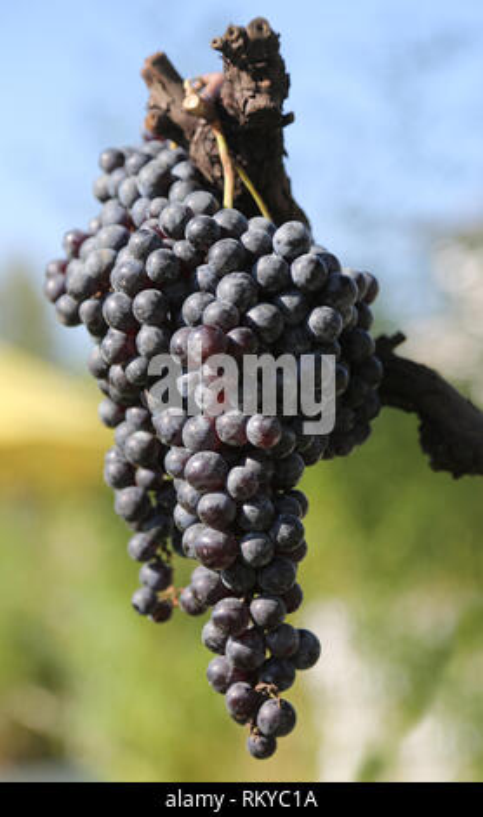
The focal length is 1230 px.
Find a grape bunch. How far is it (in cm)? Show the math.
Pixel: (212, 447)
Endpoints: (171, 145), (270, 755)
Size in the image = √((270 − 171)² + (755 − 145)²) = 618 px
Real size ≈ 23.5 cm
Depth = focal length × real size ÷ size in the image = 1230 × 23.5 ÷ 618 = 46.8 cm
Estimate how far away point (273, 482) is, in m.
0.466
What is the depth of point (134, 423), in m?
0.507
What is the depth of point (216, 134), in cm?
50.7
